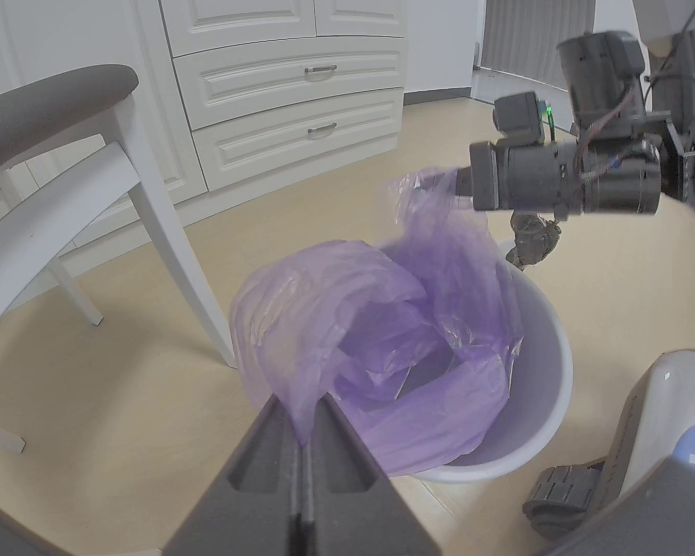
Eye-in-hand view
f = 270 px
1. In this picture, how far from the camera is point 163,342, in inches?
~17.0 in.
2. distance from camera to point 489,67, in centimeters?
~443.0 cm.
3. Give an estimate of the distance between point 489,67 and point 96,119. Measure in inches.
~272.7 in.
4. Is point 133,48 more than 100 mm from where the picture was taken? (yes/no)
Yes.
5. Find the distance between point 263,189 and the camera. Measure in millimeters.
~781 mm.
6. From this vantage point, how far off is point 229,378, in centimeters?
~40.4 cm.
